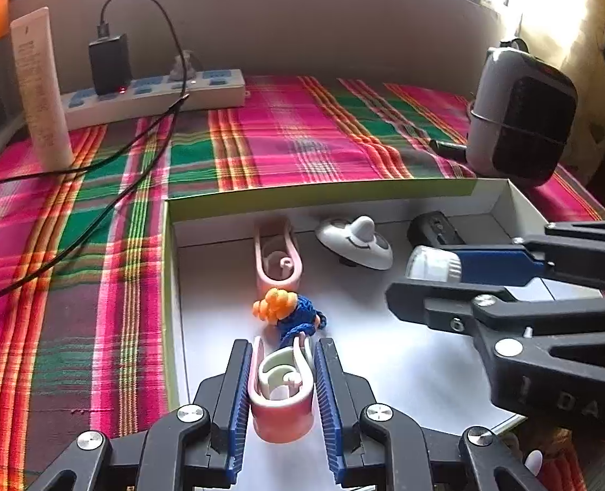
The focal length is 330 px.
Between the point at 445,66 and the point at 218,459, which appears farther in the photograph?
the point at 445,66

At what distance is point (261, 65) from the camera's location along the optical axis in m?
0.459

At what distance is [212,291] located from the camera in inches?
6.39

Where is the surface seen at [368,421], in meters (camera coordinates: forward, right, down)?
(0.073, 0.017, 0.043)

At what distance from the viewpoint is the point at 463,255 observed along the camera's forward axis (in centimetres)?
14.1

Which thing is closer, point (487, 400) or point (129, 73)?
point (487, 400)

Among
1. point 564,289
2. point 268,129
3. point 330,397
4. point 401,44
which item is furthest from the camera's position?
point 401,44

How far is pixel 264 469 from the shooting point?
4.16 inches

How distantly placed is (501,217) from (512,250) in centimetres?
12.5

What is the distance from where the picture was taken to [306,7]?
1.365ft

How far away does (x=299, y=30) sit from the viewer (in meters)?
0.439

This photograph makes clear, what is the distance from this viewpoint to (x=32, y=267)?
0.157m

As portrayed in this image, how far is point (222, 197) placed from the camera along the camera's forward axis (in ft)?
0.548

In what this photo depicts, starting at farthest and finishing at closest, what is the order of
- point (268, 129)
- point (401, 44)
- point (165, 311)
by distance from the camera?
point (401, 44)
point (268, 129)
point (165, 311)

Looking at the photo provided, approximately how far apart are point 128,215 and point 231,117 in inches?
6.50

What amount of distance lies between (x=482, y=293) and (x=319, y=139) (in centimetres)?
22.4

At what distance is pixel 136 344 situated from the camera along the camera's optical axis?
0.137m

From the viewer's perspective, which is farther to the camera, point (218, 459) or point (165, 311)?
point (165, 311)

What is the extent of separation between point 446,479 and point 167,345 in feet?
0.318

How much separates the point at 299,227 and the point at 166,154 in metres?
0.147

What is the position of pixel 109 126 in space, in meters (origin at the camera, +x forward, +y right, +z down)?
(0.295, -0.201, -0.130)

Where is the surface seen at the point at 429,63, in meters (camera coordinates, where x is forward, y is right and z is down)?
(0.526, 0.241, -0.342)

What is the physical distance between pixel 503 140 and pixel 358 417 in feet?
0.915
